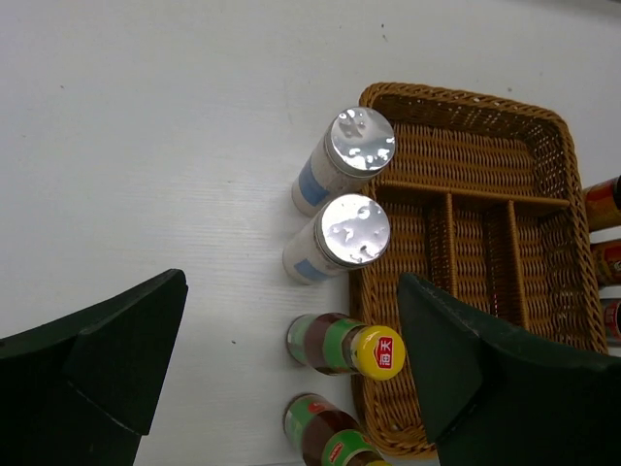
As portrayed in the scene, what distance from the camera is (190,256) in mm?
403

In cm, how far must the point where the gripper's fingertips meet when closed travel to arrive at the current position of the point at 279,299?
27.2

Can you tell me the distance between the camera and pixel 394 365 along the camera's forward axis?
0.23 metres

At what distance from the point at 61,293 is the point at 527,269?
21.31 inches

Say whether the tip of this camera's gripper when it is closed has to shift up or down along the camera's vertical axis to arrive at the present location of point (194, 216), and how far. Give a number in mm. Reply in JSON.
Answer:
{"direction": "up", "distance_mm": 39}

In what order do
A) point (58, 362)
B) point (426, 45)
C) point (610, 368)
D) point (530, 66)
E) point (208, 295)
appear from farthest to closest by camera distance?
point (530, 66)
point (426, 45)
point (208, 295)
point (58, 362)
point (610, 368)

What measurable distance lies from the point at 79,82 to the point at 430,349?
1.516 feet

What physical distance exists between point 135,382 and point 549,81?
2.308ft

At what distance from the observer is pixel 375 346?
23.4 centimetres

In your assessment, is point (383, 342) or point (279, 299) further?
point (279, 299)

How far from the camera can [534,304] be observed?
0.48 metres

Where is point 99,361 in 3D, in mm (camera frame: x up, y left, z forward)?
(-30, 48, 90)

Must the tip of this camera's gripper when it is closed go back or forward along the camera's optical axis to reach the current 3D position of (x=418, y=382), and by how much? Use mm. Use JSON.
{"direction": "back", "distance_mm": 27}

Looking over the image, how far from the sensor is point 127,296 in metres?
0.11

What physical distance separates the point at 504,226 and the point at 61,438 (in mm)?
478

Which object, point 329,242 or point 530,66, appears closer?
point 329,242

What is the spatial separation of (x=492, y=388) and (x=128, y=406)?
9.2cm

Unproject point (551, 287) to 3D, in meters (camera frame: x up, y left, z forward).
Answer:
(-0.066, -0.321, 0.487)

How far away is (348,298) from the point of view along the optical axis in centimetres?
43.4

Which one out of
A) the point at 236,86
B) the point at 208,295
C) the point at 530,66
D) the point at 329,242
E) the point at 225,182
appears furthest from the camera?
the point at 530,66

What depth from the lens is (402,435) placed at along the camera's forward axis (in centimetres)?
38.4

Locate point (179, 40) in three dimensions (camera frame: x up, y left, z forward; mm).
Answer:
(235, 149, 452)

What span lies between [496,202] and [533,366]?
44.0 centimetres

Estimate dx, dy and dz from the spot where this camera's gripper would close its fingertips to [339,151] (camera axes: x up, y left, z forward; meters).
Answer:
(0.084, -0.034, 0.155)

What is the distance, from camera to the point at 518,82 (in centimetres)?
57.0

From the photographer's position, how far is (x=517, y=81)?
0.57 metres
